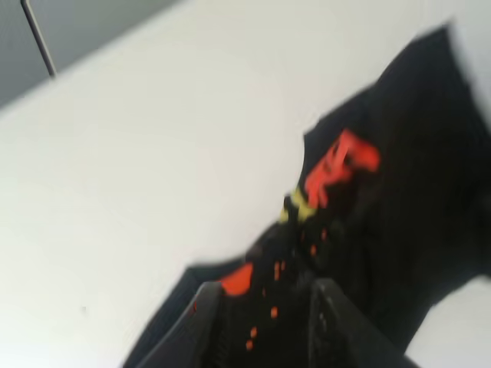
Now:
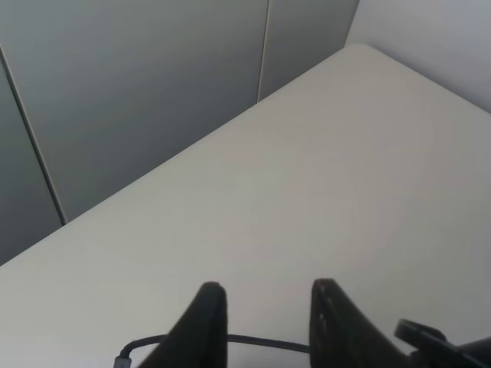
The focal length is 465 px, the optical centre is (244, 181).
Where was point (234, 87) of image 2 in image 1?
out of view
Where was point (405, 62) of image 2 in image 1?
out of view
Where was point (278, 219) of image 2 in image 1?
[332, 87]
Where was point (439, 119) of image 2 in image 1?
out of view
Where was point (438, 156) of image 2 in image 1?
out of view
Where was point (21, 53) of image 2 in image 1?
out of view
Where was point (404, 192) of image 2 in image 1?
out of view
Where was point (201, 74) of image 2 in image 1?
out of view
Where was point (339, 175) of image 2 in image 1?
[415, 33]
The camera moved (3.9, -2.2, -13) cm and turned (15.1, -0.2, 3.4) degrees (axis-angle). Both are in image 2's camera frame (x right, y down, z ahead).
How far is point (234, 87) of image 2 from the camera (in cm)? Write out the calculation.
In image 1: out of view, so can't triangulate
Depth ≈ 82.8 cm
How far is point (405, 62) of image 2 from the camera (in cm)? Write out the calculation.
In image 1: out of view, so can't triangulate
Depth ≈ 84.1 cm
